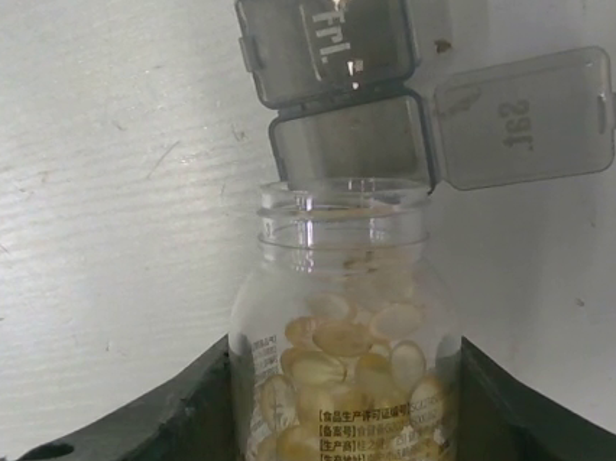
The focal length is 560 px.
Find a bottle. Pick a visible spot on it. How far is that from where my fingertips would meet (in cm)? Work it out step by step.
Where the fingertips would meet: pixel (348, 345), depth ~ 14.9 cm
Bottle: pixel (346, 335), depth ~ 10.7 cm
Ahead = object depth - fingertip depth = 10.7 - 14.9 = -4.2 cm
Right of the fingertips ~ 0.0 cm
Down from the fingertips ~ -0.7 cm
Straight-line distance = sqrt(ahead**2 + right**2 + down**2) = sqrt((-4.2)**2 + 0.0**2 + (-0.7)**2) = 4.3 cm
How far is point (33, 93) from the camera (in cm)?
16.0
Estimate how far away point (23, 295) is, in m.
0.186
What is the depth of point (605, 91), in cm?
12.2
